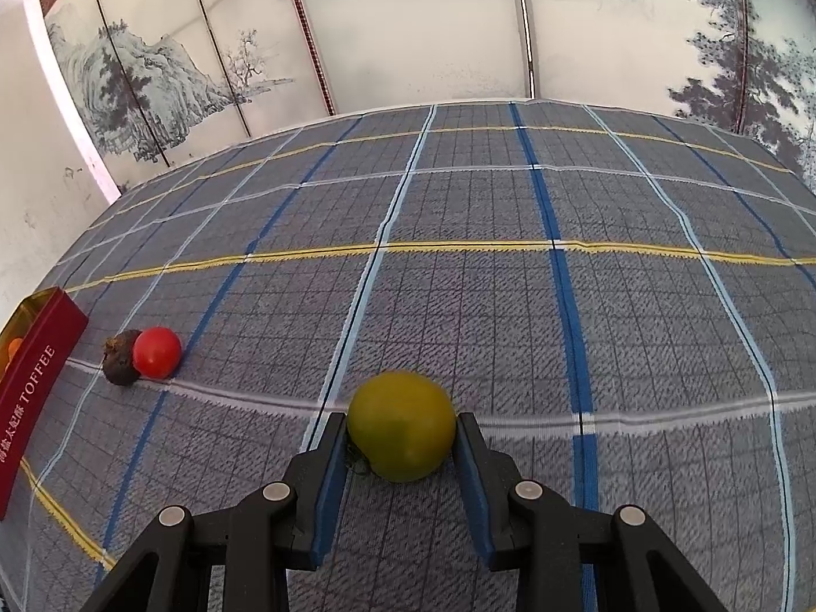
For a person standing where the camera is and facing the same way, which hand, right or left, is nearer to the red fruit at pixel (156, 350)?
Left

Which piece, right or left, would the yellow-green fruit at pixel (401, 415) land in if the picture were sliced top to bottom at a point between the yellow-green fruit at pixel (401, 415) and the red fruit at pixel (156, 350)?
Right

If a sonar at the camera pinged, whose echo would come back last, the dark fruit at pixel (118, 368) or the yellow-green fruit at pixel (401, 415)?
The dark fruit

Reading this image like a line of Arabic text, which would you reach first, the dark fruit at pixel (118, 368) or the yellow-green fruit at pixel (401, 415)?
The yellow-green fruit

